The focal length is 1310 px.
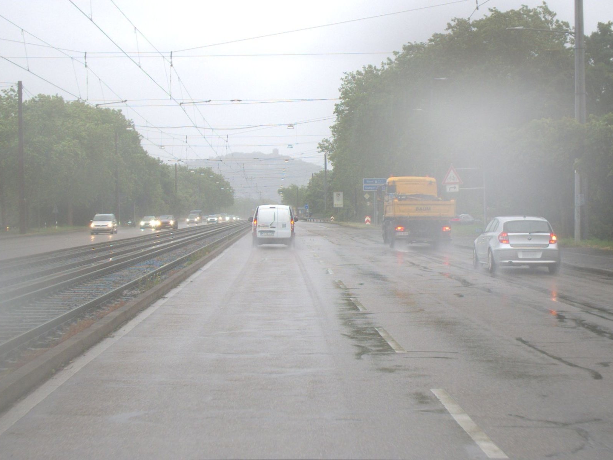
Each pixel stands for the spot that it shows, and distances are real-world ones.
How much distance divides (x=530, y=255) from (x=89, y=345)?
19215mm

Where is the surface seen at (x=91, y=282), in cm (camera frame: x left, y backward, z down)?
(491, -2999, 119)

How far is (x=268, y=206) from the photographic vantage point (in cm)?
5250

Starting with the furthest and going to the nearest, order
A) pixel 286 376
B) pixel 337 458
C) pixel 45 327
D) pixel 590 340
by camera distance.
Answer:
pixel 45 327
pixel 590 340
pixel 286 376
pixel 337 458

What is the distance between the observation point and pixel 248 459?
8.21 metres

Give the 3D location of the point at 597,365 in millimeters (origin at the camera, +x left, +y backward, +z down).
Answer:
(-2961, -13395, 1365)

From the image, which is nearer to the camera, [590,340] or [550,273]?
[590,340]

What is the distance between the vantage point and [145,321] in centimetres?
1814

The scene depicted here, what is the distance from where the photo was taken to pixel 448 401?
10.6 m

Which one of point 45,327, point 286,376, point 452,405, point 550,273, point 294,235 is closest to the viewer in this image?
point 452,405

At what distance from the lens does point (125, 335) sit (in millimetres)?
16043

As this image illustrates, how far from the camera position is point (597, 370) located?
1290 cm

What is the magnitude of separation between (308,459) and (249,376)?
418 centimetres

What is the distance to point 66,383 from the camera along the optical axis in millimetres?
11612

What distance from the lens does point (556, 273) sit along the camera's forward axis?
3138cm

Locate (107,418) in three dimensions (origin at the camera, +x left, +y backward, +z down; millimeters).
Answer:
(1476, -9708, 1385)

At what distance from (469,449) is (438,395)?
95.3 inches

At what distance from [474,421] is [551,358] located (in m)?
4.24

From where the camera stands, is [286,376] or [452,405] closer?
[452,405]

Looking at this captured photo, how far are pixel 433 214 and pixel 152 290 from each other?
29982 millimetres

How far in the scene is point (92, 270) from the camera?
3432 centimetres

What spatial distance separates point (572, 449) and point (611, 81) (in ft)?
240
